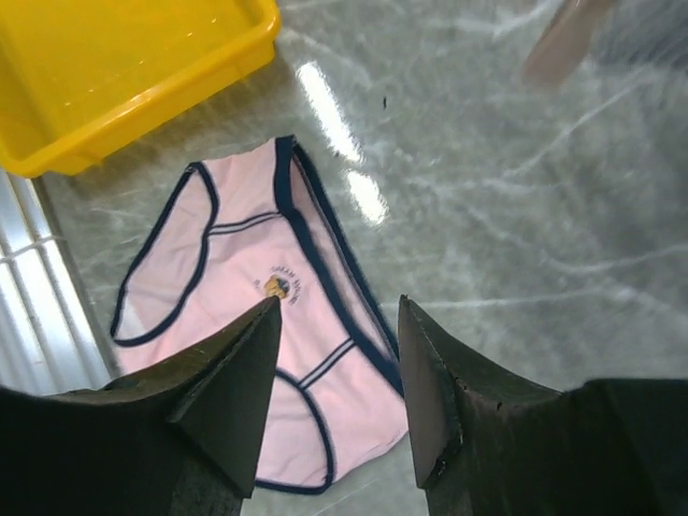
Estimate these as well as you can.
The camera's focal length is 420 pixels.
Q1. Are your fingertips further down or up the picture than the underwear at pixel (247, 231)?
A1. In the picture, the fingertips appear further down.

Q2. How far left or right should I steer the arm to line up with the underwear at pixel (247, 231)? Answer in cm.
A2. Just about 8.9 centimetres to the left.

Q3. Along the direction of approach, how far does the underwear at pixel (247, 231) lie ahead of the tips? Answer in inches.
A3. 6.9 inches from the fingertips.

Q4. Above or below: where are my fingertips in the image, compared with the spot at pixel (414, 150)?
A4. In the image, the fingertips are below the spot at pixel (414, 150).

